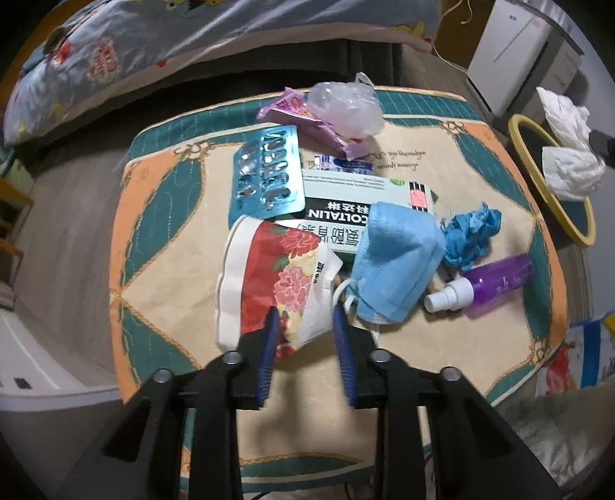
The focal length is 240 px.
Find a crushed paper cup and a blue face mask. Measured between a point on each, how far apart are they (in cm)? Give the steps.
Crushed paper cup: at (272, 264), depth ≈ 14.0 cm
Blue face mask: at (402, 247), depth ≈ 13.7 cm
Offset across the image ≈ 8.0 cm
Depth offset = 14.0 - 13.7 = 0.3 cm
Straight-line distance = √(offset across the image² + depth offset²) = √(8.0² + 0.3²) = 8.0 cm
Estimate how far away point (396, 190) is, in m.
0.18
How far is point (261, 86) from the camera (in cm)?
59.4
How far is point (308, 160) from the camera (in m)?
0.21
